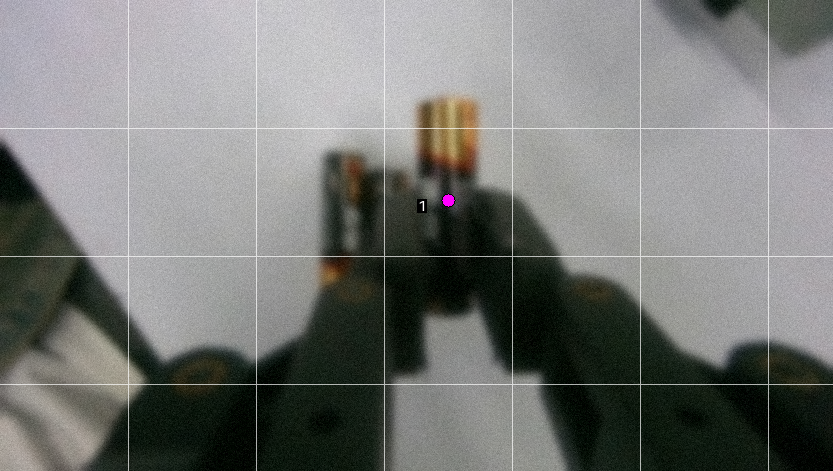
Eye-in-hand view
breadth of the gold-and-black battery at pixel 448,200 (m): 0.01
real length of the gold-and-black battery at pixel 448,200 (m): 0.05
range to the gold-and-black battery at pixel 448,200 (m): 0.09
